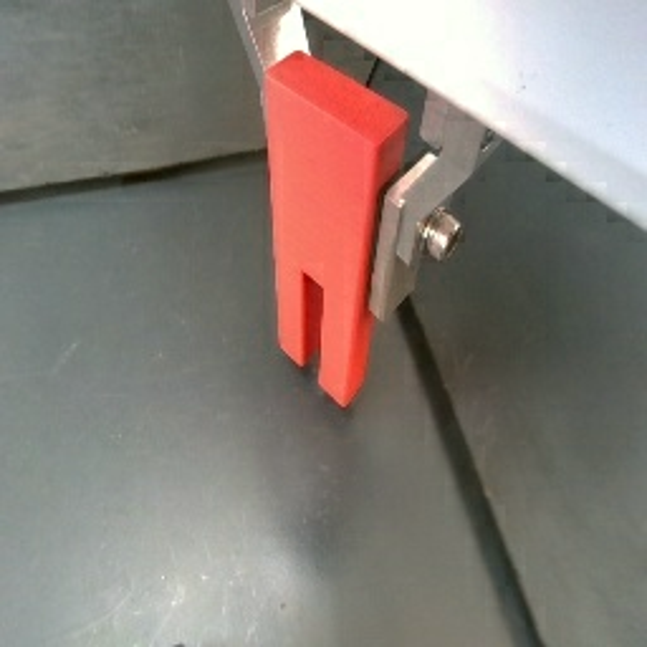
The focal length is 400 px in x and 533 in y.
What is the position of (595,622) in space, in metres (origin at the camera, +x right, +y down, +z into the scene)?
(0.095, 0.075, 0.133)

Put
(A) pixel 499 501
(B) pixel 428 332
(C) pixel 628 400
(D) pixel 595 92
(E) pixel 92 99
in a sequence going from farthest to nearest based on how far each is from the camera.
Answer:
(E) pixel 92 99, (B) pixel 428 332, (A) pixel 499 501, (C) pixel 628 400, (D) pixel 595 92

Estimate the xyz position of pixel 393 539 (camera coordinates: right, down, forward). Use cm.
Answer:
(3.2, 6.7, 16.5)

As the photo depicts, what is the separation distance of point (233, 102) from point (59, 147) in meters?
0.107

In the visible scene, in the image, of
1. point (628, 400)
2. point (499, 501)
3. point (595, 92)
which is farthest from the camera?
point (499, 501)

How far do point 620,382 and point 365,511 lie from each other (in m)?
0.103

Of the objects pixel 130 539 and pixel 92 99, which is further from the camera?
pixel 92 99

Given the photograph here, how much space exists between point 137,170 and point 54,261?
0.064 metres

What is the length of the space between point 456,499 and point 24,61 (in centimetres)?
29.0

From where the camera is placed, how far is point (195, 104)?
0.810 feet

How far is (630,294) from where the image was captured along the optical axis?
145 mm

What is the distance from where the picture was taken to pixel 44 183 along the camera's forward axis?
0.781ft

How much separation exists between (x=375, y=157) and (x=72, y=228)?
0.210 m

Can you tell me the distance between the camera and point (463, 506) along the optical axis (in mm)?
173

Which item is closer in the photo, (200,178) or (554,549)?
(554,549)

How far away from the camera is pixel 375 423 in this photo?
0.188 meters

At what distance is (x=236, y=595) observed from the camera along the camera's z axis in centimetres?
15.4

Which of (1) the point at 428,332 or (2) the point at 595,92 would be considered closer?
(2) the point at 595,92

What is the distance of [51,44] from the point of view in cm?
22.5

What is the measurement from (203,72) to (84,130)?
7.6 cm

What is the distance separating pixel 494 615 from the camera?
0.507ft

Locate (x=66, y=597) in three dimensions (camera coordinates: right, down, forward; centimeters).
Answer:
(-9.6, 7.9, 15.2)

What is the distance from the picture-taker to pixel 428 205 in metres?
0.102
